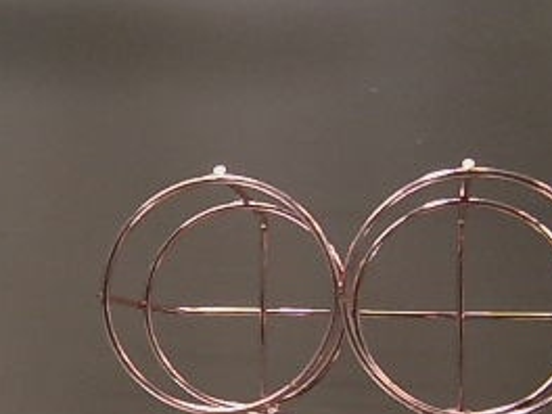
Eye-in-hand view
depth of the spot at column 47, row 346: 53.9 cm
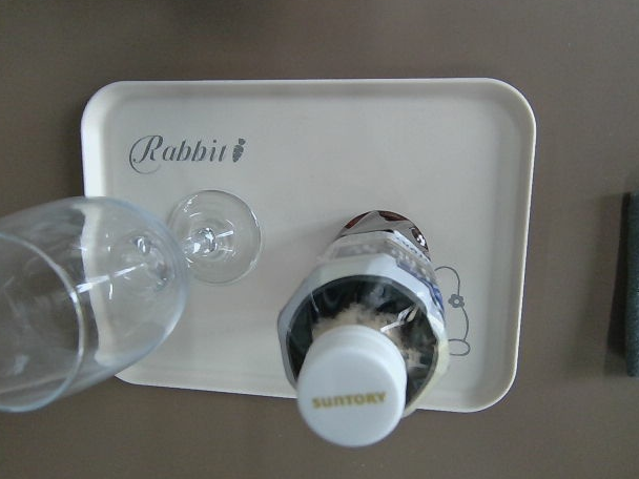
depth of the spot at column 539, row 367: 33.3 cm
